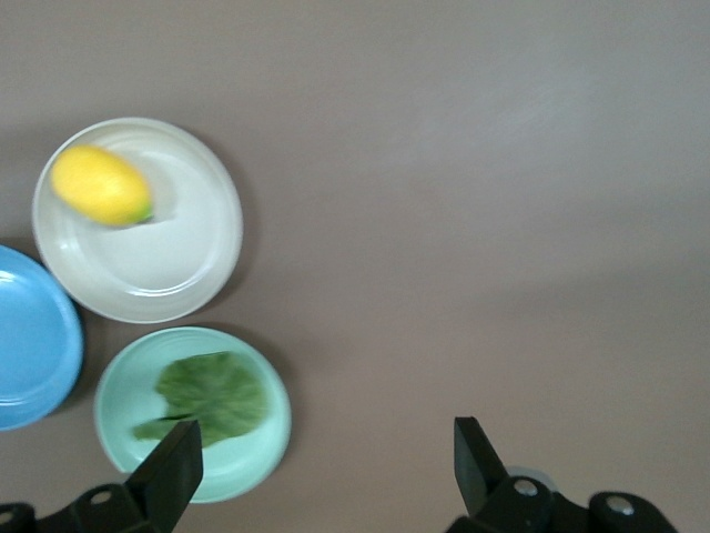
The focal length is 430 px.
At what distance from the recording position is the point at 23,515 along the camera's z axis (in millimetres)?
97

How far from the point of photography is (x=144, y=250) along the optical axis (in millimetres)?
432

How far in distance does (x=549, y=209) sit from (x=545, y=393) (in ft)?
0.661

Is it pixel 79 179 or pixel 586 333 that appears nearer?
pixel 79 179

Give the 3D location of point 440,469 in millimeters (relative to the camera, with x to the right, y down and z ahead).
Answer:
(94, 227, 482)

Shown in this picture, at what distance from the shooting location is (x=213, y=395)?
0.452m

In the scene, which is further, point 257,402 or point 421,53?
point 257,402

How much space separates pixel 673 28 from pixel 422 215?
0.991 ft

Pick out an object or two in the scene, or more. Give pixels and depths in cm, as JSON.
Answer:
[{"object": "lettuce", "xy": [211, 400], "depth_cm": 45.2}, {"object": "lemon", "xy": [102, 184], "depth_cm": 36.6}]

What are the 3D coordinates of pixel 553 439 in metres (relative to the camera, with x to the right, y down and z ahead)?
(0.220, 0.192, 0.480)

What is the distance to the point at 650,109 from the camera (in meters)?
0.425

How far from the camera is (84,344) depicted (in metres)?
0.451

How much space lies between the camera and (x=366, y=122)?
42.2cm

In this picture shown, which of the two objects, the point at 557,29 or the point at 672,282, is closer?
the point at 557,29

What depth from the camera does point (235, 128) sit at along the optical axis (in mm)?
421

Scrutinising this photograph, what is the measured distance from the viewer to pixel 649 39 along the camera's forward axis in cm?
41.5

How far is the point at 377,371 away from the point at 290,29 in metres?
0.354

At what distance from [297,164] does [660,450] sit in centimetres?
51.3
